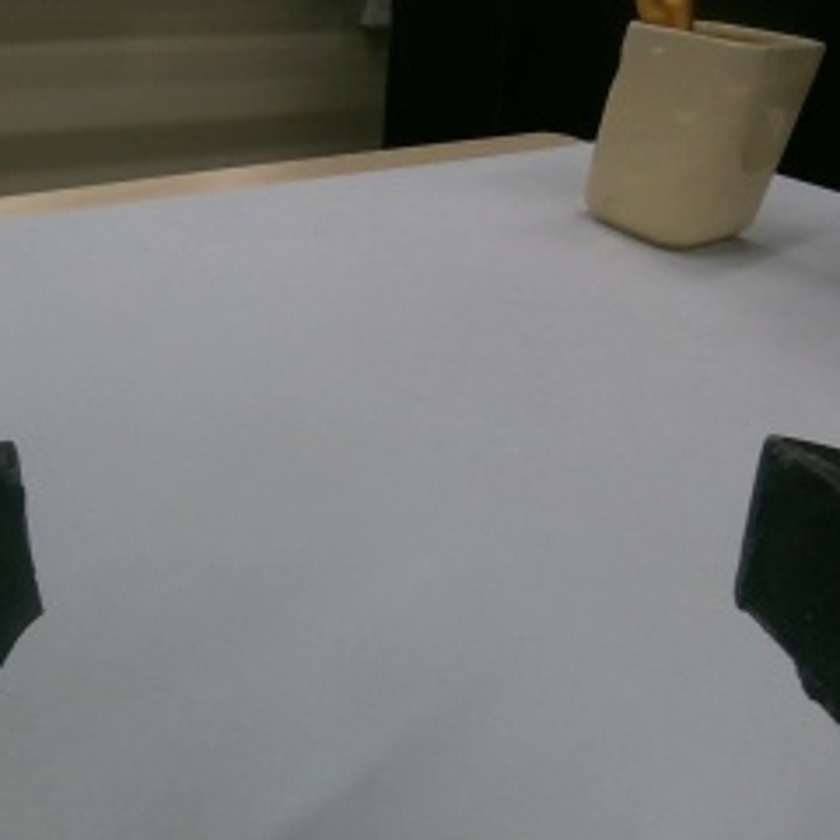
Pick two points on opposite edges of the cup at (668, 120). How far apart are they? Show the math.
Actual size ≈ 10.0 cm
Edge pixels: (607, 101), (781, 156)
Size in the image = √((781 - 607)² + (156 - 101)²) = 182 px
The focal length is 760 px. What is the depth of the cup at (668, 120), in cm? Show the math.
Depth = focal length · actual size / size in the image = 760 · 10.0 / 182 = 41.8 cm
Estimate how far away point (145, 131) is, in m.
1.571
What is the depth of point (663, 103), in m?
0.404
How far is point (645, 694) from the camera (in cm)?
18.2
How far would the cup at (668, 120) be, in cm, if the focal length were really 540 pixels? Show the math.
Depth = focal length · actual size / size in the image = 540 · 10.0 / 182 = 29.7 cm
